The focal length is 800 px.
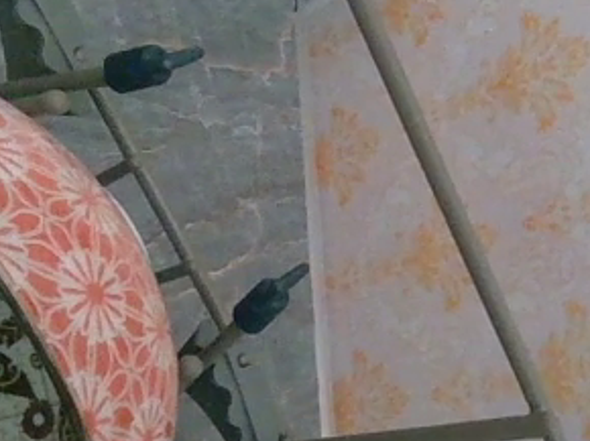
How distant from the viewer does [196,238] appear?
1.055 ft

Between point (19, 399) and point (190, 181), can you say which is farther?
point (190, 181)

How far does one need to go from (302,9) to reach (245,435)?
33.2 centimetres

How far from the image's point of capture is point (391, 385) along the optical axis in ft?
1.303

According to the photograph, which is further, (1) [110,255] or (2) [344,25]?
(2) [344,25]

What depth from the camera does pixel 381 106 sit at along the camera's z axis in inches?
17.28

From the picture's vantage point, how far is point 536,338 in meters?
0.345

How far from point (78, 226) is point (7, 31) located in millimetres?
99

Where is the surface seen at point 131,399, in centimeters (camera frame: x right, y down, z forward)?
(-2.4, 2.7, 11.9)

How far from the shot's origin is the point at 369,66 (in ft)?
1.479

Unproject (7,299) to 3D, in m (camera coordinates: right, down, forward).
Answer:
(-0.036, 0.010, 0.103)

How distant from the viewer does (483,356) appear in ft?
1.190

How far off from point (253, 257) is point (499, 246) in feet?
0.383

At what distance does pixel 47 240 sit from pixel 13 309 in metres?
0.013

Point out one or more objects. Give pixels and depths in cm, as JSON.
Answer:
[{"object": "coral bowl", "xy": [57, 265], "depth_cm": 11.2}, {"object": "tines", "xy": [261, 305], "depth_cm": 18.2}]

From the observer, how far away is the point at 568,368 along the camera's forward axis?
0.331 m

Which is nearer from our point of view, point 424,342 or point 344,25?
point 424,342

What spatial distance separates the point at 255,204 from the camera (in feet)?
1.149
